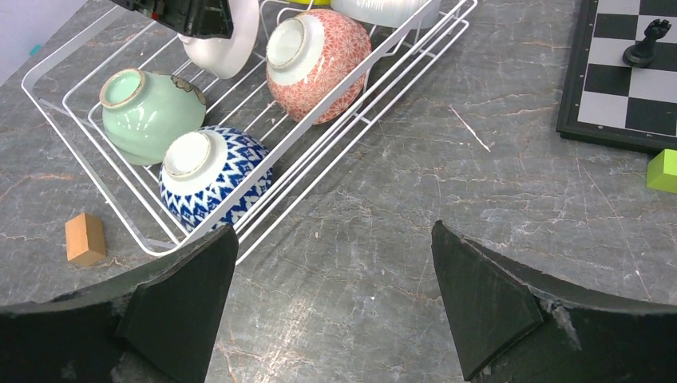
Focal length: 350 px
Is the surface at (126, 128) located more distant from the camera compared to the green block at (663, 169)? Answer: yes
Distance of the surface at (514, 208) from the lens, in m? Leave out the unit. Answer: 0.305
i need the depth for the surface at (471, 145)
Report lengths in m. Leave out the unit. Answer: 0.342
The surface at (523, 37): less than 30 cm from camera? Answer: no
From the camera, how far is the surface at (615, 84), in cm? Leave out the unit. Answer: 31.5
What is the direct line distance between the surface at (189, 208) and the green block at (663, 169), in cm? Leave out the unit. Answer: 39.3
